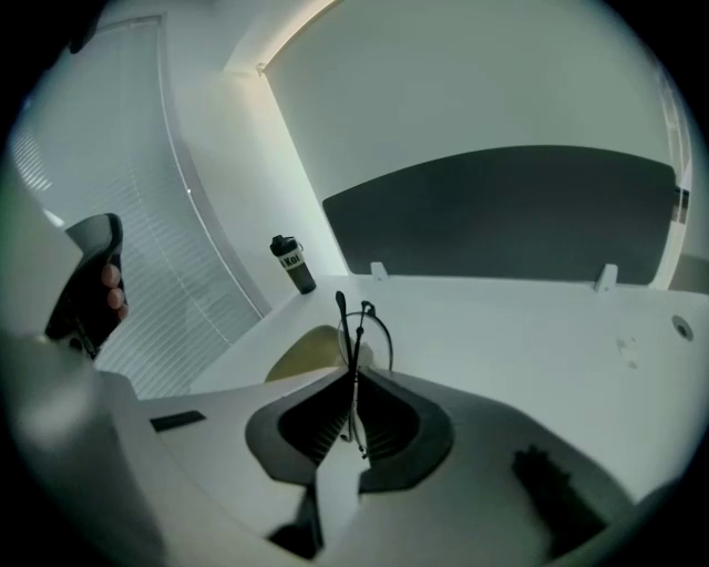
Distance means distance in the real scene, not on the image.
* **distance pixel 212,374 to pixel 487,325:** 67.4 centimetres
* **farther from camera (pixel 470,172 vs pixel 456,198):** Pixel 456,198
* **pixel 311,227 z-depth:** 66.7 centimetres
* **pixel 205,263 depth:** 42.2 centimetres
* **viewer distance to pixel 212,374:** 36.0 centimetres
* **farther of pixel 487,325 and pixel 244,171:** Pixel 244,171
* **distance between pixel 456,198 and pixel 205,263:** 68.0 centimetres
